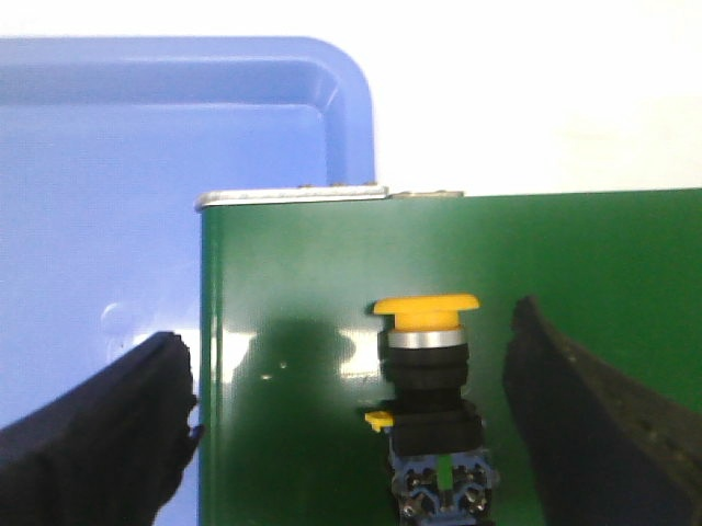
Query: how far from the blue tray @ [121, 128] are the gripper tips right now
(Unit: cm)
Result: approximately 22.3 cm
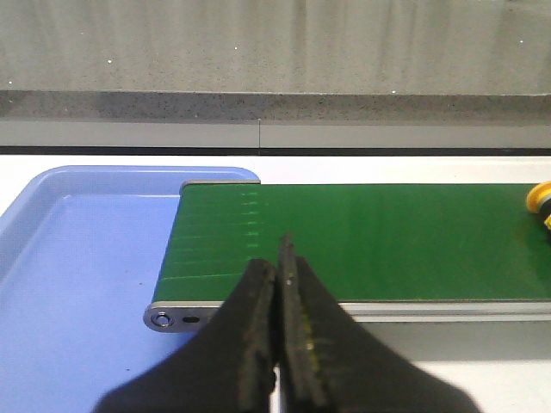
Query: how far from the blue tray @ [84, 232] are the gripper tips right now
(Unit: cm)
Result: approximately 39.2 cm
